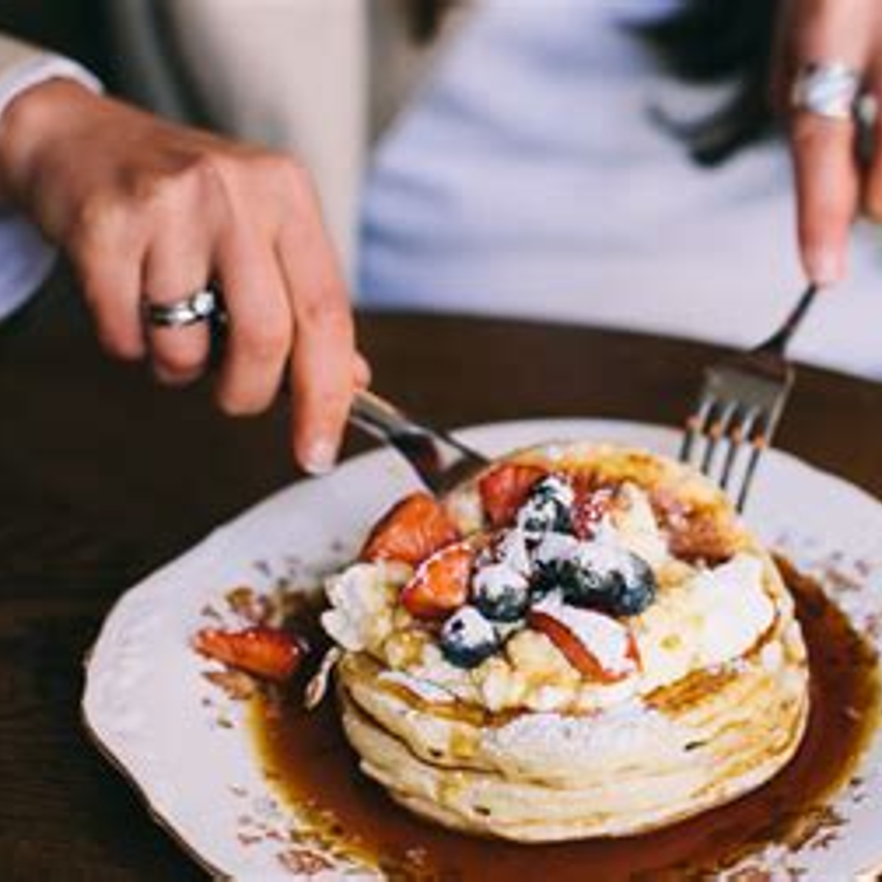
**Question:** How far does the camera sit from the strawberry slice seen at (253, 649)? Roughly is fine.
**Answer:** 680 mm

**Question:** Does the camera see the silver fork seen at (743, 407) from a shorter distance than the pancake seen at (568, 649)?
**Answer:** nope

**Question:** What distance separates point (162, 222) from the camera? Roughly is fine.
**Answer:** 699 mm

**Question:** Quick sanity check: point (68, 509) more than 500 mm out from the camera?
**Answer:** yep

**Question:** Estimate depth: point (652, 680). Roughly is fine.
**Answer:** 640 mm

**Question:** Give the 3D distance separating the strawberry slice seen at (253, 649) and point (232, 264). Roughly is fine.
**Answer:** 99 mm

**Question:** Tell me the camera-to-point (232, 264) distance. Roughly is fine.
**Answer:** 702 mm

